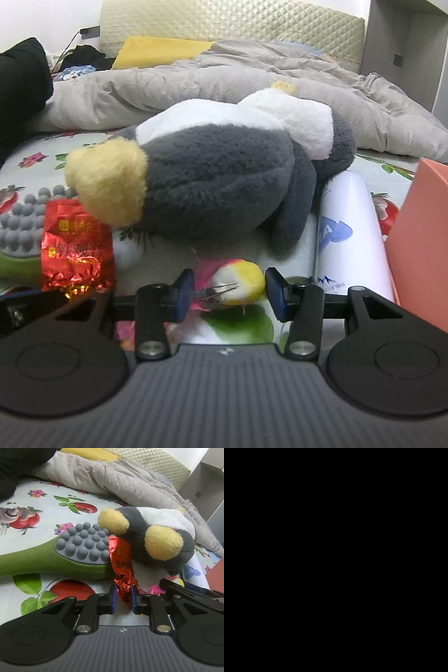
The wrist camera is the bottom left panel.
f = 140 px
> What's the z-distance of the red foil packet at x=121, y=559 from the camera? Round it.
~19 cm
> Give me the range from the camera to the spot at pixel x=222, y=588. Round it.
~23 cm
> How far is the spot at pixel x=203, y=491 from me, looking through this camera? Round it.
~160 cm
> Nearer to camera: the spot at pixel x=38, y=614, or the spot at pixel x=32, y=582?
the spot at pixel x=38, y=614
